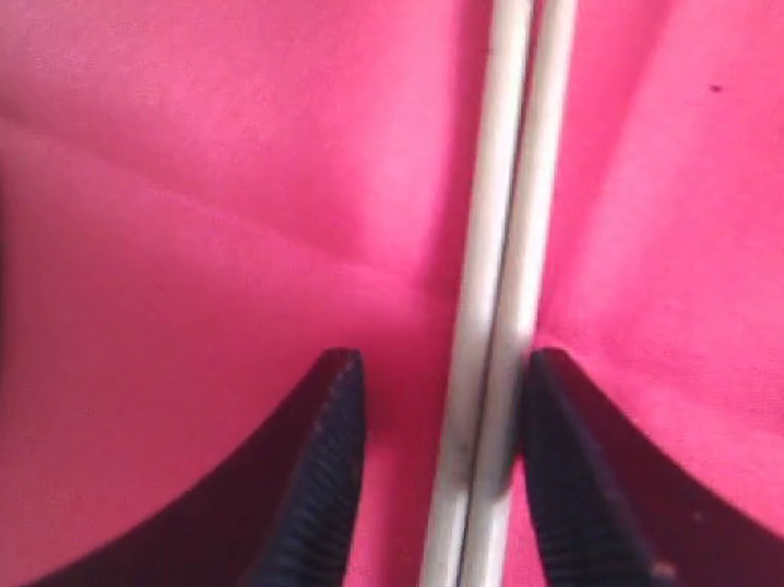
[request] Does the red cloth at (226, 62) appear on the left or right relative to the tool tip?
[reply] left
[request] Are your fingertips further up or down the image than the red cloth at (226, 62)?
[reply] down
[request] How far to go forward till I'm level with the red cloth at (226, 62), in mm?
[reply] 31 millimetres
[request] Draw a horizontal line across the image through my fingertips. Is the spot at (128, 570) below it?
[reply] yes
